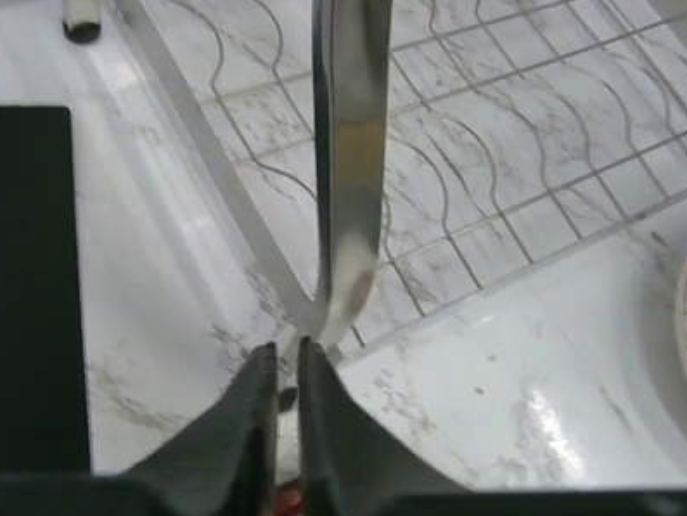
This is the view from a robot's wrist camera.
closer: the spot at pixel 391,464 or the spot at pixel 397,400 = The spot at pixel 391,464.
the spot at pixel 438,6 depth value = 51.9 centimetres.
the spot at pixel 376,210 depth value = 21.0 centimetres.
